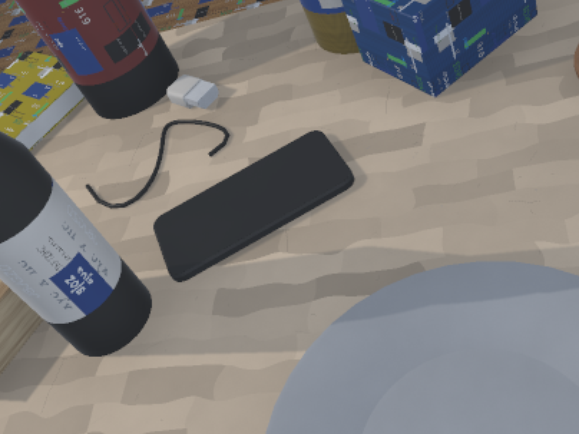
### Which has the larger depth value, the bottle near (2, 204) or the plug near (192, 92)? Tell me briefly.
Looks like the plug.

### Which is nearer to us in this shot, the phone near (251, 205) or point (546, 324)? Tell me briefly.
Point (546, 324), by the look of it.

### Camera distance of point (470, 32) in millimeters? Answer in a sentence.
Point (470, 32) sits about 509 mm away.

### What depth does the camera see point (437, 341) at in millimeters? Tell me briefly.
Estimated at 384 mm.

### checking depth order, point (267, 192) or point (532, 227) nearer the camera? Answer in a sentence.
Pretty sure it's point (532, 227).

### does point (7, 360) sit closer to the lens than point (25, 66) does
yep

